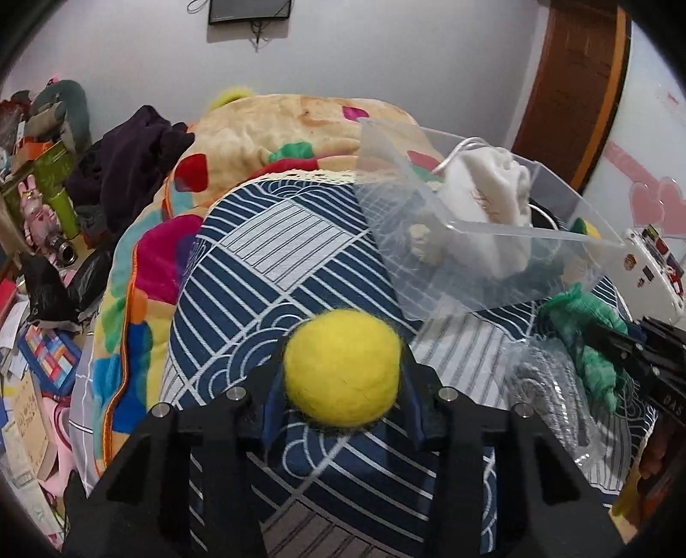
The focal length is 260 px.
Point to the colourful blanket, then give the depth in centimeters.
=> x=142, y=266, 30.1 cm
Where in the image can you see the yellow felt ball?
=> x=343, y=369
